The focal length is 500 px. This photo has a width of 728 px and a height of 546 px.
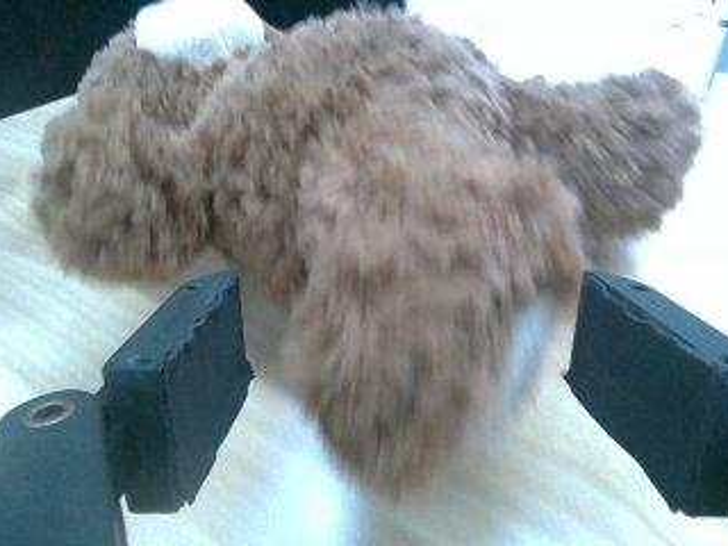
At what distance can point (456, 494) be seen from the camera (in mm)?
159

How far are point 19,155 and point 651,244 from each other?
0.473m

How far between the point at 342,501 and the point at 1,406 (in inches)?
5.84

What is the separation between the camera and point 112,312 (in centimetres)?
24.2

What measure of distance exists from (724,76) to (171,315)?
197.8cm

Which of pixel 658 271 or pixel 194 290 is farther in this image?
pixel 658 271

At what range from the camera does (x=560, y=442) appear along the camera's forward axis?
6.70 inches

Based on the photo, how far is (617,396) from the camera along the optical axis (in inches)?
3.30

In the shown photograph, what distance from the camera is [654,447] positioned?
76mm

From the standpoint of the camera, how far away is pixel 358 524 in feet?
0.502

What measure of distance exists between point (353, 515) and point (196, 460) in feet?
0.324

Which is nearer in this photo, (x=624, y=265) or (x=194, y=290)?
(x=194, y=290)

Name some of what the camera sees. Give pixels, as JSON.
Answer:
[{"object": "leg", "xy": [419, 331]}]

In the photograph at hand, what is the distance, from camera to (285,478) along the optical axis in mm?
167

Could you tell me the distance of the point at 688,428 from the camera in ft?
0.227

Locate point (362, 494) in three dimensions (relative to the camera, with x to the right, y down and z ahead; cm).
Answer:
(0.0, 7.2, 16.1)

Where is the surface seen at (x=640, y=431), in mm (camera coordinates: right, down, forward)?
(44, 25, 79)

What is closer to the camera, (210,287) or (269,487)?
(210,287)
